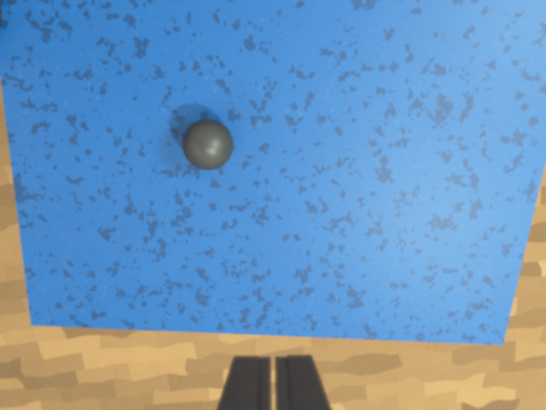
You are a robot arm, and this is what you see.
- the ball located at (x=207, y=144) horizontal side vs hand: left
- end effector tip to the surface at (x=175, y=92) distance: 33.1 cm
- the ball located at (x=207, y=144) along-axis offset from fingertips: 27.5 cm
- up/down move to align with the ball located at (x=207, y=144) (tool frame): 0.6 cm up
